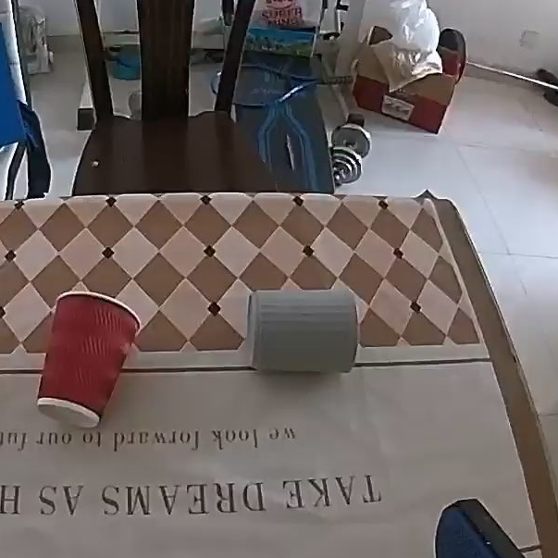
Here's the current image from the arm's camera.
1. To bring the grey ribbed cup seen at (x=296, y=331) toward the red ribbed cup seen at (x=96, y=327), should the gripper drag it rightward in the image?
No.
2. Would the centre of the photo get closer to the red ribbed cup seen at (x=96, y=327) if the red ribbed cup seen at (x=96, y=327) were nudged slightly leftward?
No.
